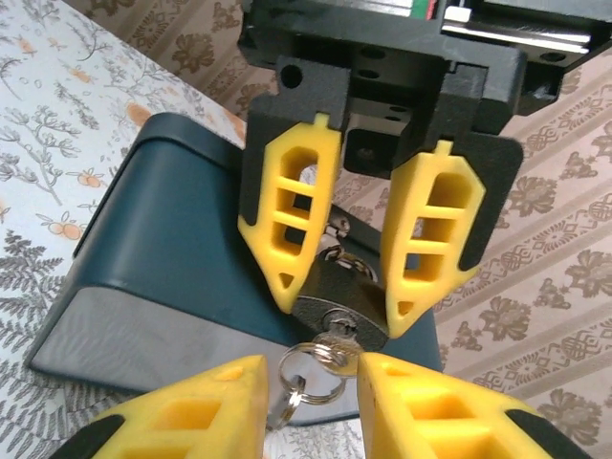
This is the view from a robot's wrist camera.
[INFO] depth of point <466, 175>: 9.7 cm
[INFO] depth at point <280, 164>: 10.4 cm
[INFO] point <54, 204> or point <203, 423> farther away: point <54, 204>
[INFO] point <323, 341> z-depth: 10.8 cm
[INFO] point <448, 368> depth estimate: 58.5 cm
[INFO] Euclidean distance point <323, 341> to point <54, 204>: 24.2 cm
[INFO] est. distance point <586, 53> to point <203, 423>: 12.5 cm
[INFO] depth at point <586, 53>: 9.3 cm
